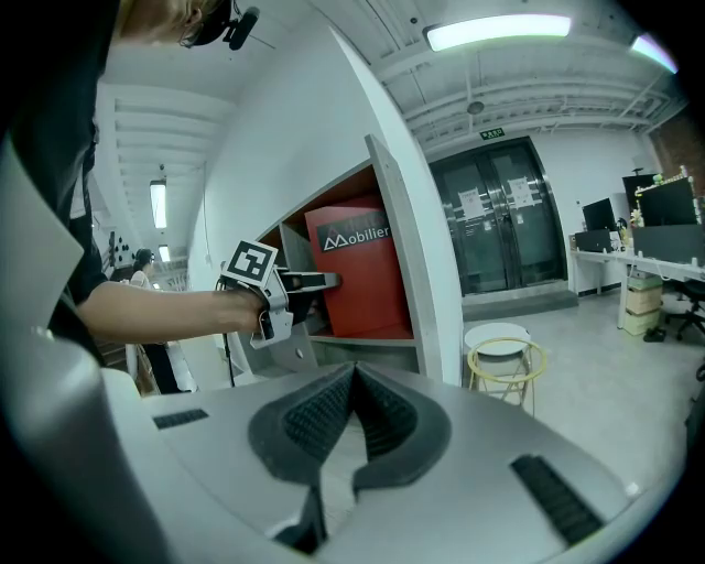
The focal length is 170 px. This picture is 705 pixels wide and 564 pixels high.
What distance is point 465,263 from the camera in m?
2.551

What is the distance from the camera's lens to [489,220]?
7.192 ft

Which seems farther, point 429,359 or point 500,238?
point 500,238

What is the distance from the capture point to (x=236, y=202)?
0.846 m

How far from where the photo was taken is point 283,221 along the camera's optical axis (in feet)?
1.183

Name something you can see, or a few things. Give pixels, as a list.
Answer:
- ceiling strip light [496,31]

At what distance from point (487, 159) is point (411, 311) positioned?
3445 millimetres

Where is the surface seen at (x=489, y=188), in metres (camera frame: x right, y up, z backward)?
(2.187, 1.538, -2.068)

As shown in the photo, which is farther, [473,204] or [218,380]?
[473,204]

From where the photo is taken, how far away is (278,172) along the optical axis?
0.562 metres

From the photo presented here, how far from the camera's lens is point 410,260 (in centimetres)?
23.1

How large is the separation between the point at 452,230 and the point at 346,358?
9.589 feet

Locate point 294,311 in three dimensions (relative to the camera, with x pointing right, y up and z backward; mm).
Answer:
(-110, -51, -287)

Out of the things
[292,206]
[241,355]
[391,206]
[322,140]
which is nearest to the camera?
[391,206]

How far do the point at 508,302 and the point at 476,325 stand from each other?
2.306 feet

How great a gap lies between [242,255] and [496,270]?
127.40 inches

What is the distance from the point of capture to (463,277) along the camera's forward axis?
2.609 metres

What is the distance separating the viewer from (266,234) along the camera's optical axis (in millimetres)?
410
